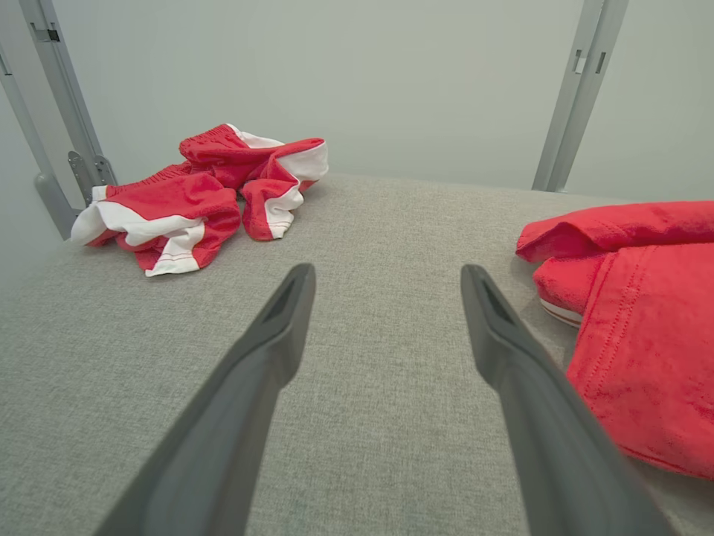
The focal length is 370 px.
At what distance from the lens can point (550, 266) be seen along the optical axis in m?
0.248

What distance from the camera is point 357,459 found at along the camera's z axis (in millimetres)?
176

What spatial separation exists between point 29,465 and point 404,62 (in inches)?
26.17

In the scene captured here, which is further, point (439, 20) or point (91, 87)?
point (91, 87)

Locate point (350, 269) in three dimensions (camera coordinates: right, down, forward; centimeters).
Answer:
(-0.5, 0.2, 28.2)

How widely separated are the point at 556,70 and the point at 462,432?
64.6 centimetres

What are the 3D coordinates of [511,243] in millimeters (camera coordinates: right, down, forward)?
(136, -22, 314)

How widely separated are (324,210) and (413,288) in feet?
0.438

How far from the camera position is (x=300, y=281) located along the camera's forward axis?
0.102 meters

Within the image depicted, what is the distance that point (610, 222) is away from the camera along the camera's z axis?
0.778 ft

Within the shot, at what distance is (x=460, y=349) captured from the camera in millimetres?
227

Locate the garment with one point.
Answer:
(704, 328)

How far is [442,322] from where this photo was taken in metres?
0.244

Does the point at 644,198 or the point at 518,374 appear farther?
the point at 644,198

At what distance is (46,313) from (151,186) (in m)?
0.122

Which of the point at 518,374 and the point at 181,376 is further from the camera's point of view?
the point at 181,376

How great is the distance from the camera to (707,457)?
14.0 centimetres

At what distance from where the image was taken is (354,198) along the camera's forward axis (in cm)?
38.4
